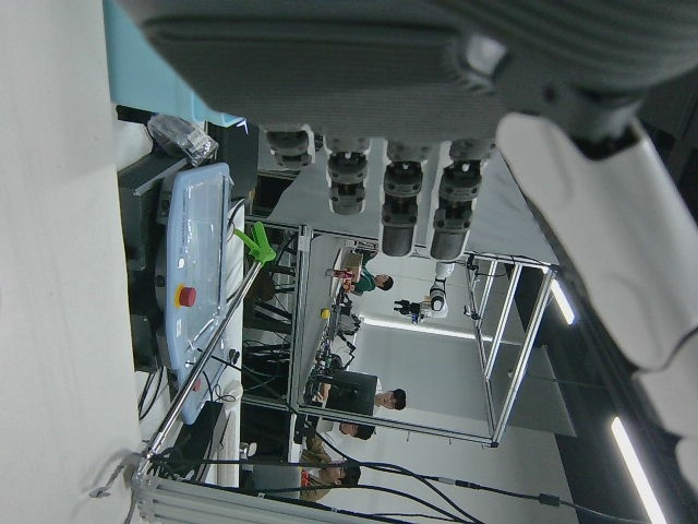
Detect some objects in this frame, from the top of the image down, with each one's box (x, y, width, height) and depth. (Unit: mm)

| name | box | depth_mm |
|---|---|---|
| light blue plastic bin | [104, 0, 140, 127] | 509 |
| clear plastic bag | [147, 115, 71, 52] | 765 |
| green clamp | [233, 222, 43, 42] | 1241 |

